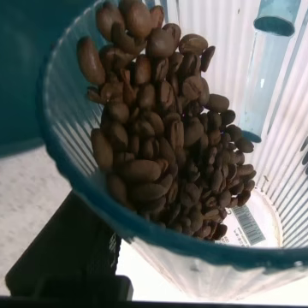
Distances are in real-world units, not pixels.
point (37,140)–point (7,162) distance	128 millimetres
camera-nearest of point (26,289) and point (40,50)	point (26,289)
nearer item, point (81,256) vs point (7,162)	point (81,256)
